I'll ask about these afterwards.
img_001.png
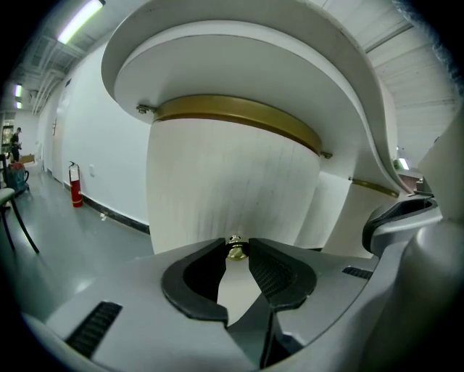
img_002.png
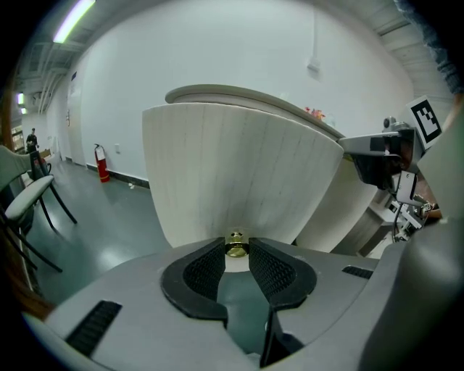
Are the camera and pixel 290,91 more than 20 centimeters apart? Yep.
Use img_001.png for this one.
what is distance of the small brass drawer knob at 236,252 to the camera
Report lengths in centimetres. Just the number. 9.6
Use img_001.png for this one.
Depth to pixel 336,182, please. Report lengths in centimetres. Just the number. 64.5
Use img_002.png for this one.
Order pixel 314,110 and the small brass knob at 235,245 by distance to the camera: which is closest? small brass knob at 235,245
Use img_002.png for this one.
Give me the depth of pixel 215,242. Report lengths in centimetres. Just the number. 9.7
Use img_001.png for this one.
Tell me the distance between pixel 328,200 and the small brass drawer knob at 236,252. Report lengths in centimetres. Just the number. 92.0
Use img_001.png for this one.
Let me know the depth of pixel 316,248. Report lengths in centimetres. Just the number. 79.9
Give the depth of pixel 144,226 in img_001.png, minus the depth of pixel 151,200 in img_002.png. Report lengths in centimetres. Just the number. -21.4
